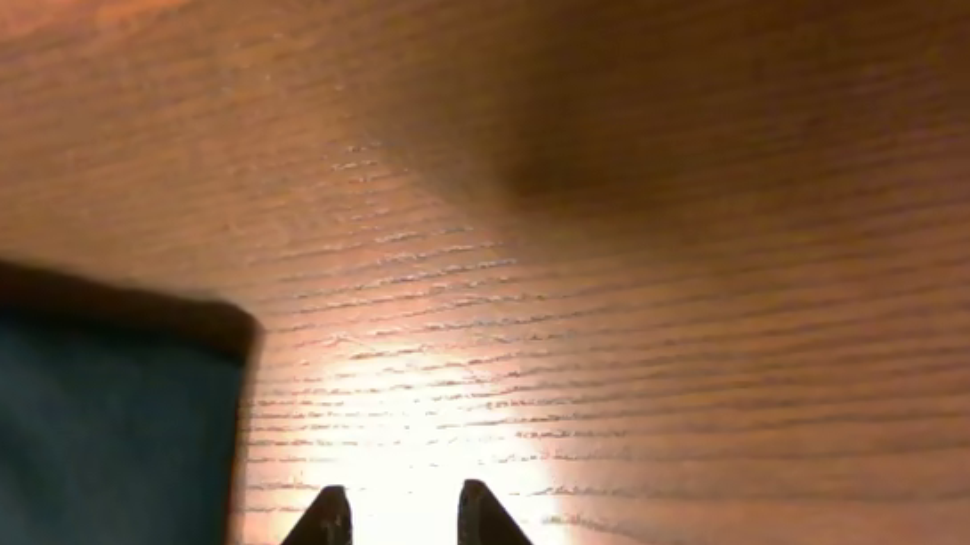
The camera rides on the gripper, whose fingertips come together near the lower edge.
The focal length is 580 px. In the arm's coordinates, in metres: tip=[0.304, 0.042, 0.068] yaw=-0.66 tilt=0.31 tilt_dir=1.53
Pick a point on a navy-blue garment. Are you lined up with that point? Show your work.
Navy-blue garment: pixel (36, 433)
Where the gripper would land: (450, 388)
Error right in the picture ≈ -0.145 m
Error up in the picture ≈ -0.027 m
Picture right, in the arm's axes = (cos(yaw), sin(yaw)) = (cos(-0.66), sin(-0.66)) = (0.790, -0.613)
Picture up, in the arm's axes = (-sin(yaw), cos(yaw)) = (0.613, 0.790)
Move = error right × picture right + error up × picture up = -0.145 × (0.790, -0.613) + (-0.027) × (0.613, 0.790) = (-0.131, 0.068) m
Goal = tip + move = (0.304, 0.042) + (-0.131, 0.068) = (0.173, 0.110) m
Length of the move = √((-0.131)² + 0.068²) = 0.148 m
Lined up (within 0.02 m)? 0.148 ≥ 0.02, so no
